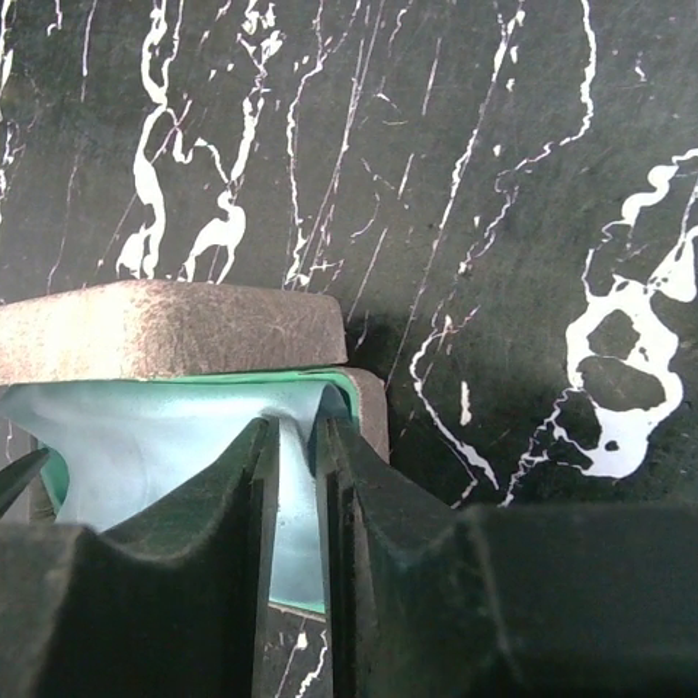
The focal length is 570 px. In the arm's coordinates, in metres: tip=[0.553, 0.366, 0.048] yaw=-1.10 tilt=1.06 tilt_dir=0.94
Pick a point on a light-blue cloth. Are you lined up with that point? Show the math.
Light-blue cloth: at (133, 439)
Going straight down, the gripper lands at: (284, 418)
Error right in the image ≈ -0.058 m
Error up in the image ≈ -0.010 m
Image right, in the arm's axes = (cos(yaw), sin(yaw)) = (cos(-1.10), sin(-1.10)) = (0.454, -0.891)
Image up, in the arm's axes = (-sin(yaw), cos(yaw)) = (0.891, 0.454)
Move = error right · image right + error up · image up = -0.058 · (0.454, -0.891) + (-0.010) · (0.891, 0.454) = (-0.035, 0.047) m
Target = tip + move = (0.553, 0.366) + (-0.035, 0.047) = (0.518, 0.413) m
Length of the move = √((-0.035)² + 0.047²) = 0.059 m
Lined up (within 0.02 m)? 0.059 ≥ 0.02, so no
